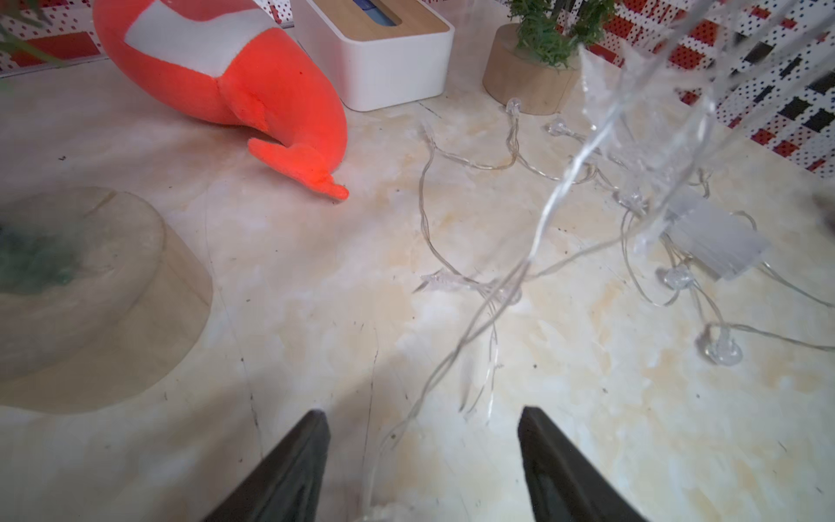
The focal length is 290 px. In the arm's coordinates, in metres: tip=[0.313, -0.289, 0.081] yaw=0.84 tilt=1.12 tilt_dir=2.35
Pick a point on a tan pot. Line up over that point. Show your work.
Tan pot: at (517, 77)
Spot straight below the gripper: (405, 450)
Gap right in the image ≈ 0.110 m
Gap up in the image ≈ 0.328 m
Image right, in the arm's axes = (cos(yaw), sin(yaw)) = (cos(0.84), sin(0.84)) = (0.667, 0.745)
Image up, in the arm's axes = (-sin(yaw), cos(yaw)) = (-0.745, 0.667)
Move = gap right × image right + gap up × image up = 0.110 × (0.667, 0.745) + 0.328 × (-0.745, 0.667) = (-0.171, 0.301) m
Target = tip + move = (0.313, -0.289) + (-0.171, 0.301) = (0.142, 0.012) m
Length of the move = √((-0.171)² + 0.301²) = 0.346 m
Lined up before moving (within 0.02 m)? 0.346 ≥ 0.02, so no
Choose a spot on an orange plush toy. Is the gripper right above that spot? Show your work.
Orange plush toy: at (210, 55)
Spot straight below the gripper: (405, 450)
Gap right in the image ≈ -0.147 m
Gap up in the image ≈ 0.207 m
Image right, in the arm's axes = (cos(yaw), sin(yaw)) = (cos(0.84), sin(0.84)) = (0.667, 0.745)
Image up, in the arm's axes = (-sin(yaw), cos(yaw)) = (-0.745, 0.667)
Move = gap right × image right + gap up × image up = -0.147 × (0.667, 0.745) + 0.207 × (-0.745, 0.667) = (-0.252, 0.029) m
Target = tip + move = (0.313, -0.289) + (-0.252, 0.029) = (0.061, -0.260) m
Length of the move = √((-0.252)² + 0.029²) = 0.254 m
Lined up (within 0.02 m)? 0.254 ≥ 0.02, so no
